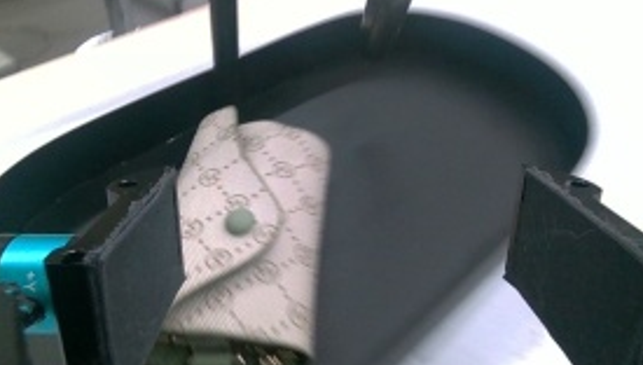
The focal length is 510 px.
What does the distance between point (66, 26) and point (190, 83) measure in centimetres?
151.6

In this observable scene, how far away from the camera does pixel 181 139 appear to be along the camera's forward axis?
0.797ft

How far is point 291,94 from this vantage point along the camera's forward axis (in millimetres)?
282

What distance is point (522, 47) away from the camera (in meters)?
0.287

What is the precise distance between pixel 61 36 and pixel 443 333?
159.3 centimetres

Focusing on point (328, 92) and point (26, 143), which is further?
point (328, 92)

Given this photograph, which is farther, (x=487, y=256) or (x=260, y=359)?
(x=487, y=256)

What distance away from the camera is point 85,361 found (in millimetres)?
73

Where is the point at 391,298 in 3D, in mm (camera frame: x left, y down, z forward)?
(-27, 46, 201)

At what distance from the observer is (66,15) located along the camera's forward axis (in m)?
1.559

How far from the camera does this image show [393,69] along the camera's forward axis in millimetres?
313

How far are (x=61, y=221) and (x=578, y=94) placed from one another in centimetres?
24.9

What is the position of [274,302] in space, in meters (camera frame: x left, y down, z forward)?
(0.016, 0.040, 0.165)

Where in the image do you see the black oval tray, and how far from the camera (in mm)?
(508,92), 292 mm

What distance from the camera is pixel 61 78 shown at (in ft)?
0.984

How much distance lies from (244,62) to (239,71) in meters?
0.015

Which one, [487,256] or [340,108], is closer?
[487,256]

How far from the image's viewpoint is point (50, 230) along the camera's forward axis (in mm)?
202
